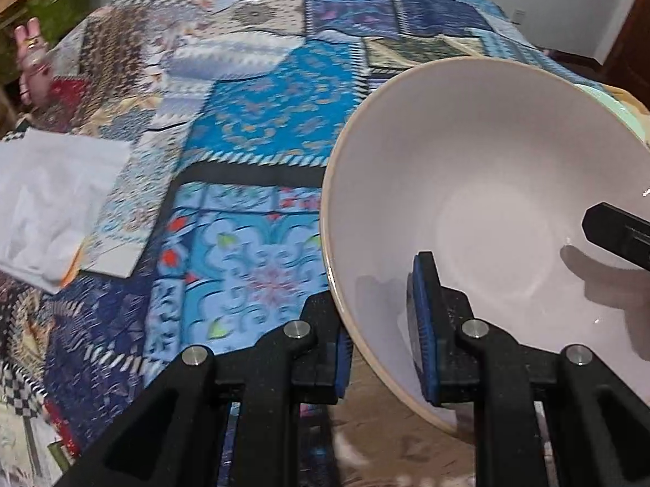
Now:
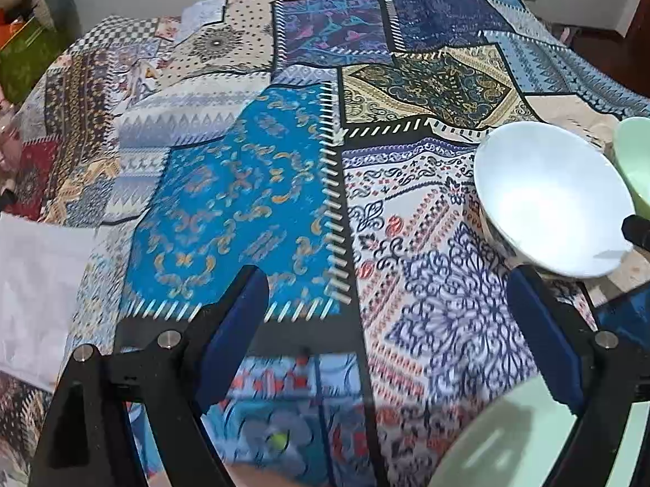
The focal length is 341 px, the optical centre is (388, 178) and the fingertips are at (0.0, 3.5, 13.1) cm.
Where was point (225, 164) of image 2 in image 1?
[281, 77]
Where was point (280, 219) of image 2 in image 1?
[324, 113]
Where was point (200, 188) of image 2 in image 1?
[261, 89]
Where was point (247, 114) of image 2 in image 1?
[296, 53]
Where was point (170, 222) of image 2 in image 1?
[237, 107]
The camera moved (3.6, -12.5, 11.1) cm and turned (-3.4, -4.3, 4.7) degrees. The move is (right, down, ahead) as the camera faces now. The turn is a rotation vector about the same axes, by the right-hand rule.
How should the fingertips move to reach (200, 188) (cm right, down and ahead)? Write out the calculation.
Match in image 1: (261, 89)
Lens distortion: too large to triangulate
Depth by eye ≈ 26.7 cm
Right of the camera ≈ -16.6 cm
Down from the camera ≈ 0.9 cm
Offset = (right, down, depth) - fingertips = (-16.6, 0.9, 26.7) - (0.0, 3.5, 13.1) = (-16.6, -2.6, 13.6) cm
Is that point where the fingertips would close? no
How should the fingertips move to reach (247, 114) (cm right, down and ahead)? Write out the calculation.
Match in image 1: (296, 53)
Lens distortion: too large to triangulate
Depth by eye ≈ 33.1 cm
Right of the camera ≈ -14.7 cm
Down from the camera ≈ -6.7 cm
Offset = (right, down, depth) - fingertips = (-14.7, -6.7, 33.1) - (0.0, 3.5, 13.1) = (-14.7, -10.2, 20.0) cm
Is that point where the fingertips would close? no
